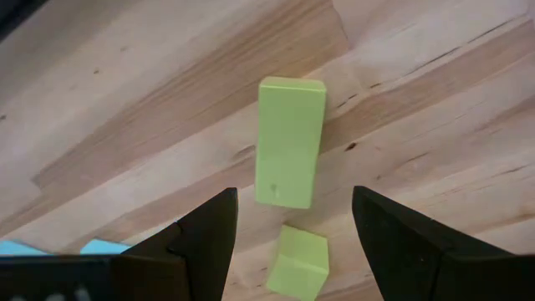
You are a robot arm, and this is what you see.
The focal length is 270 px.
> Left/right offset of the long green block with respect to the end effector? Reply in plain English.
It's 0.3 centimetres to the left.
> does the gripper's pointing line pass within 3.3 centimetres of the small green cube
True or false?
false
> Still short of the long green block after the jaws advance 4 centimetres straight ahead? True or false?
false
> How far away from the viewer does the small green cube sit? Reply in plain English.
I'd say 15.4 centimetres.
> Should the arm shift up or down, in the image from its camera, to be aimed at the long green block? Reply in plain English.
Nudge it up.
